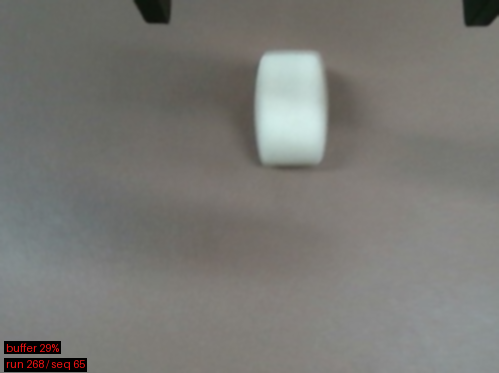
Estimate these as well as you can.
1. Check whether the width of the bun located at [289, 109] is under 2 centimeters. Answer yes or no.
no
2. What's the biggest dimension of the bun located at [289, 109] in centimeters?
6.2 centimeters
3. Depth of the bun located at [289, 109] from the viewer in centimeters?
25.0 centimeters
